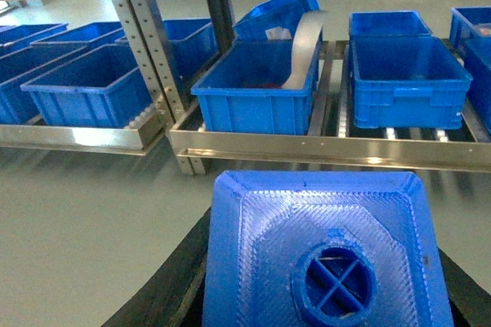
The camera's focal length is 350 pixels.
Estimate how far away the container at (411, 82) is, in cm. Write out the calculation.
Actual size ≈ 32.6 cm
Edge pixels: (353, 82), (470, 82)
Size in the image = 470 - 353 = 117 px
Distance = focal length · actual size / size in the image = 350 · 32.6 / 117 = 97.5 cm
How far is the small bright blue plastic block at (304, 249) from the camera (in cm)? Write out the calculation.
Actual size ≈ 4.5 cm
Edge pixels: (208, 249), (436, 249)
Size in the image = 436 - 208 = 228 px
Distance = focal length · actual size / size in the image = 350 · 4.5 / 228 = 6.9 cm
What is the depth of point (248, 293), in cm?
6.2
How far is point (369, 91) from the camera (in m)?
1.031
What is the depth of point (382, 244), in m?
0.065
